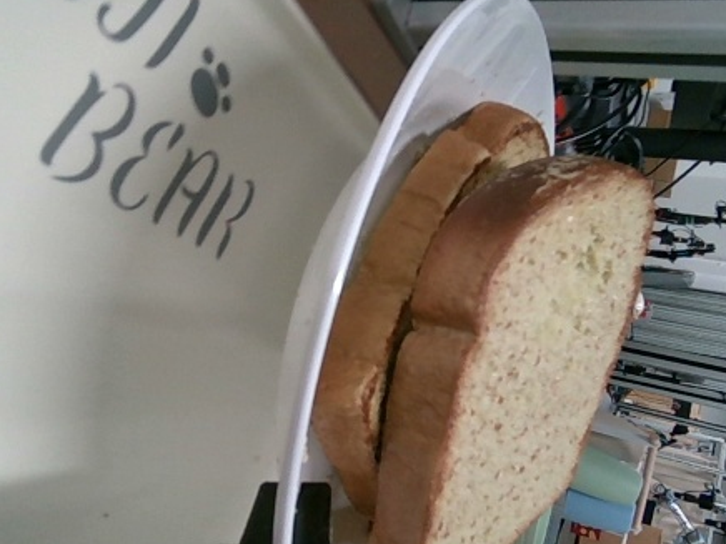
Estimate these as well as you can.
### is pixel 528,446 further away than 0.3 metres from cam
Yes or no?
No.

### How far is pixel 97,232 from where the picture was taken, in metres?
0.164 metres.

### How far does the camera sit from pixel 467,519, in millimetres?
177 millimetres.

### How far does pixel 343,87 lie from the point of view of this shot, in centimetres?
26.8 centimetres.

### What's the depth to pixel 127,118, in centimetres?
16.7 centimetres.

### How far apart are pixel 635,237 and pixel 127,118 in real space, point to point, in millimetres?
147 millimetres.

